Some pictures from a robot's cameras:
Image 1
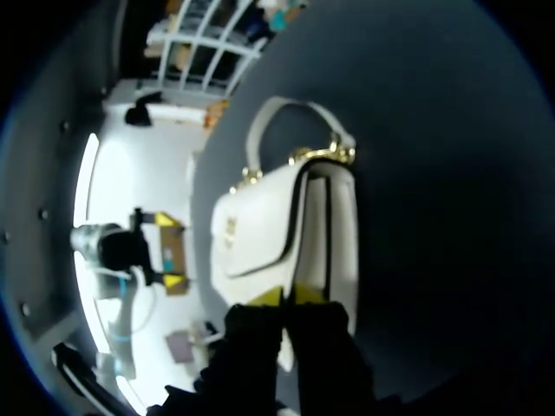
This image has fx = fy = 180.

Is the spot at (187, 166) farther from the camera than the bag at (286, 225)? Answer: yes
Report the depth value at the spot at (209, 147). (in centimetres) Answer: 55.9 cm
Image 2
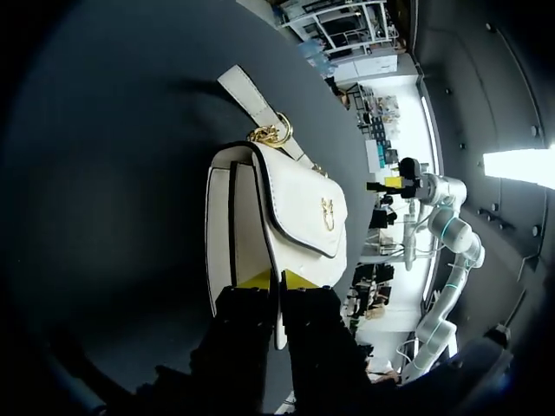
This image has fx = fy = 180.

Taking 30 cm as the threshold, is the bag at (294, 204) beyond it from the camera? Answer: no
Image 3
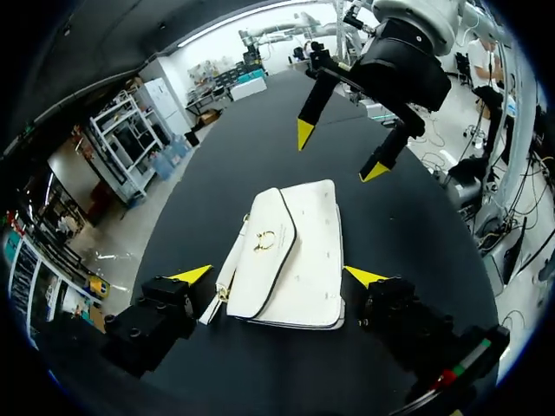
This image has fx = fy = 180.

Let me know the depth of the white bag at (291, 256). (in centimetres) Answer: 20.8 cm
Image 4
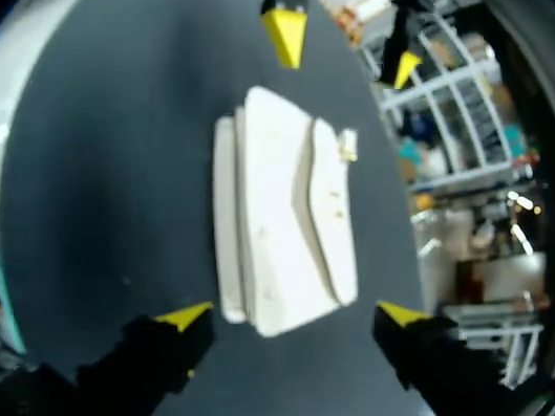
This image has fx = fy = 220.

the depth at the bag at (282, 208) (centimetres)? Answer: 17.5 cm
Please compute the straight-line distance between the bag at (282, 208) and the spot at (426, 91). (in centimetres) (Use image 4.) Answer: 297.4 cm
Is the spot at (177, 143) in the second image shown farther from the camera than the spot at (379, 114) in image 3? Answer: no
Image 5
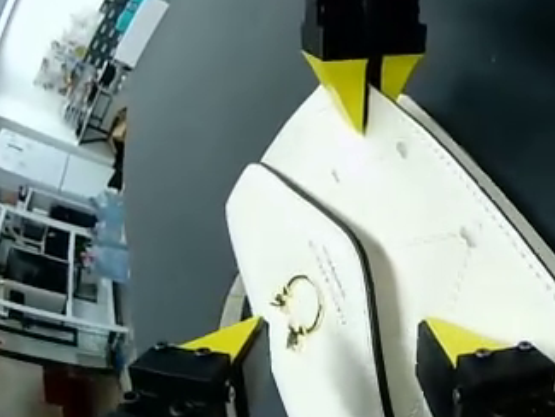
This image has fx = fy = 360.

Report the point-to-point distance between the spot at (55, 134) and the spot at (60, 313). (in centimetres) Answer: 277.0 cm
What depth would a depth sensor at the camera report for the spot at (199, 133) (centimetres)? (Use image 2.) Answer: 12.8 cm
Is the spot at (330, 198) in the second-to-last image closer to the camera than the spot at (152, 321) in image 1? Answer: yes
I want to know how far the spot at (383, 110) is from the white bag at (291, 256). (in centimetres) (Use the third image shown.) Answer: 212.7 cm
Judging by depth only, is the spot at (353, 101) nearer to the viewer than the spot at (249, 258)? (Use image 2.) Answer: no
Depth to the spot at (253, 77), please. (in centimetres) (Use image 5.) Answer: 38.5 cm
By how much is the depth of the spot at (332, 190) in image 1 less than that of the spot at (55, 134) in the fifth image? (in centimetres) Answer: 432.9 cm
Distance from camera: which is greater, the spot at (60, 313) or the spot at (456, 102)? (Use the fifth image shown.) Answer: the spot at (60, 313)
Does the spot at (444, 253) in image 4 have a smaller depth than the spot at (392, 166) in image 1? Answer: no
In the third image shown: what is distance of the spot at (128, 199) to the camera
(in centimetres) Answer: 264.1 cm
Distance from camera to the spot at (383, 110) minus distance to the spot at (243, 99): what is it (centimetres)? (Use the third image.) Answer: 25.0 cm
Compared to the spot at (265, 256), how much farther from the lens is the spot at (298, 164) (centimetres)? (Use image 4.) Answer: 4.1 cm
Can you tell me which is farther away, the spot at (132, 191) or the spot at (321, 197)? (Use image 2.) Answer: the spot at (321, 197)
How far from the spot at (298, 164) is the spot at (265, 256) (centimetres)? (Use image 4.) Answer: 8.8 cm
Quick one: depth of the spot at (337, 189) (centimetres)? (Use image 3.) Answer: 32.8 cm
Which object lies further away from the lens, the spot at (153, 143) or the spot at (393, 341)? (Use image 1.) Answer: the spot at (153, 143)
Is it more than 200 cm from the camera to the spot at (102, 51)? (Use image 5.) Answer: yes
